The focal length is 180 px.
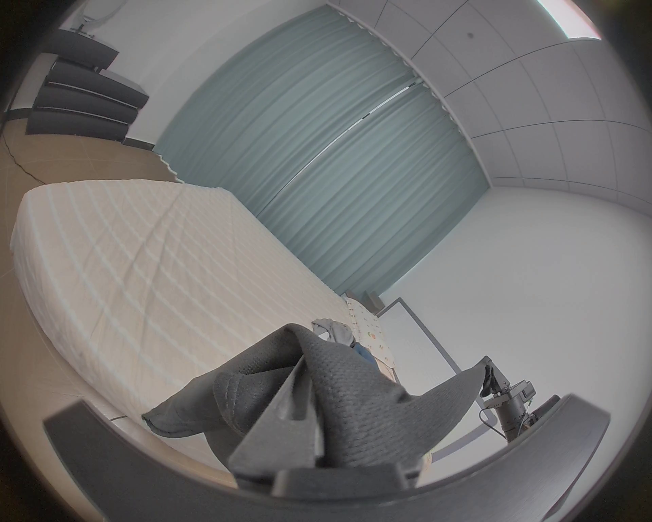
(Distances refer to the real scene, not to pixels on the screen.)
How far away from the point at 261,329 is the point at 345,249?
4.794ft

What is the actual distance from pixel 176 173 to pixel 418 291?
297.9 centimetres

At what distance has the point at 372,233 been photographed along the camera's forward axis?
6.234 ft

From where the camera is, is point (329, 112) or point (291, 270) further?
point (329, 112)

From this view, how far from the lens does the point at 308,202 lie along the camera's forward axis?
68.47 inches

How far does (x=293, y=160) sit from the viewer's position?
1591 mm

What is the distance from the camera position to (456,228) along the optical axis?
1.898 meters

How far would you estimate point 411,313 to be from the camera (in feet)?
5.198

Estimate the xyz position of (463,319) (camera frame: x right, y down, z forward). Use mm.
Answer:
(1093, 467, 1130)

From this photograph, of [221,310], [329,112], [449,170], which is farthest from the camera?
[449,170]

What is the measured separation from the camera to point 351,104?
1431 mm

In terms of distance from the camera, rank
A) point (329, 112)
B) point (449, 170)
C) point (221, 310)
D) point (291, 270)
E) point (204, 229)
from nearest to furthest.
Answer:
point (221, 310) → point (204, 229) → point (291, 270) → point (329, 112) → point (449, 170)

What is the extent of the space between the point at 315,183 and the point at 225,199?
0.884 m

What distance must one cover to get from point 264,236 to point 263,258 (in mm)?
349

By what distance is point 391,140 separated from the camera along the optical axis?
158.0 cm

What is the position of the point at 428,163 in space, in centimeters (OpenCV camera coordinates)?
(117.6, -110.5, 167.9)

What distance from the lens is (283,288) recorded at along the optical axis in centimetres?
95.7

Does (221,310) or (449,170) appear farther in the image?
(449,170)

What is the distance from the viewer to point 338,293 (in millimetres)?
2106

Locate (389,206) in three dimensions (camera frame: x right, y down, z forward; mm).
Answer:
(702, -597, 1812)

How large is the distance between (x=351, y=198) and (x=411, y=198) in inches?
27.23

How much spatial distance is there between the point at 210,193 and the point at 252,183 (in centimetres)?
67.4
